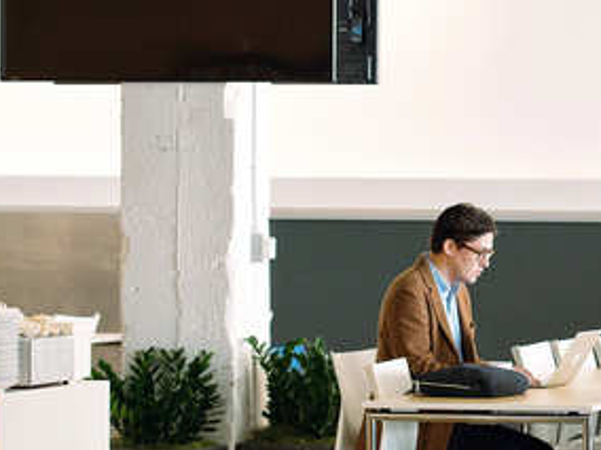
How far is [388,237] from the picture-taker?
24314mm

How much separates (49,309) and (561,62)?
428cm

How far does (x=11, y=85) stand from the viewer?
84.5 ft

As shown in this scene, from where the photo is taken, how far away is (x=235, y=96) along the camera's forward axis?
16551 mm

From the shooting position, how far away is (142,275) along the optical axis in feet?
54.8

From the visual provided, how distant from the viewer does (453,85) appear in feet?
82.9

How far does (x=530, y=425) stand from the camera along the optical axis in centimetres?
1573

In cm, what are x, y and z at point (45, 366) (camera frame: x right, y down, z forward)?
(-79, 44, 1154)

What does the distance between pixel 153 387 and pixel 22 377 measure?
4968 millimetres

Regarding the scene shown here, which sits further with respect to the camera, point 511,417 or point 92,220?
point 92,220

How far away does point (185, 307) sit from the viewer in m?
16.6

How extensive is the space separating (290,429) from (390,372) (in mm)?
2686

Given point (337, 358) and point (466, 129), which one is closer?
point (337, 358)

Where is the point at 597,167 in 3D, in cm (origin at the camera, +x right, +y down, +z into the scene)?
(199, -38, 2490)

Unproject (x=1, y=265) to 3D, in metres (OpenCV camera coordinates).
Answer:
(-1.85, 0.25, 23.11)

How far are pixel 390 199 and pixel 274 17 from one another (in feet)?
37.9

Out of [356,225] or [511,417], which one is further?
[356,225]

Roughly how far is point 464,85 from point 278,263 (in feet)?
6.08

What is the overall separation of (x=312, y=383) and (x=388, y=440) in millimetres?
2490

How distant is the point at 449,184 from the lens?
25.1 metres

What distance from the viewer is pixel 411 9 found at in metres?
25.3
